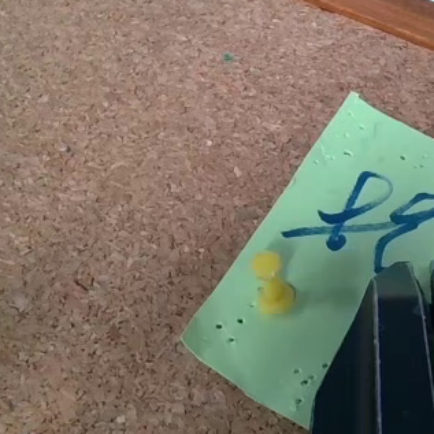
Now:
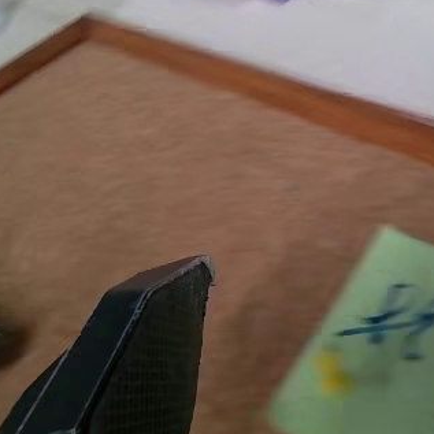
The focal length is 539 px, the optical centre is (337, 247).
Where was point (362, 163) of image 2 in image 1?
[322, 34]
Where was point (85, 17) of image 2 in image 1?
out of view
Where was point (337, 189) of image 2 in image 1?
[290, 62]
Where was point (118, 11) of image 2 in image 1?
out of view
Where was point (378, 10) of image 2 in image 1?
out of view
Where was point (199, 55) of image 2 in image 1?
out of view
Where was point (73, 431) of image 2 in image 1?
on the gripper
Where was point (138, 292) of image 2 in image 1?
on the gripper
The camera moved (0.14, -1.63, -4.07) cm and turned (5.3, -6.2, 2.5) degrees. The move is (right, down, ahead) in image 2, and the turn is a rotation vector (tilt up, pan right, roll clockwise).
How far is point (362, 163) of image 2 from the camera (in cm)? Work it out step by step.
In image 1: (322, 34)
Lens distortion: small
With the camera's turn undone = (322, 34) rotated by (-5.3, 6.2, -2.5) degrees = (372, 89)
Shift in y = 89 - 163 = -74 px
Pixels from centre = 89 - 247 = -158 px
Depth = (focal length * move down - pixels from centre * move ahead) / shift = (539 * (-1.63) - (-158) * (-4.07)) / (-74) = (-878.57 - 643.06) / (-74) = -1521.63 / (-74) = 20.6 cm
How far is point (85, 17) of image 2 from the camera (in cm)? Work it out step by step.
In image 1: out of view, so can't triangulate
Depth by eye: about 29.9 cm
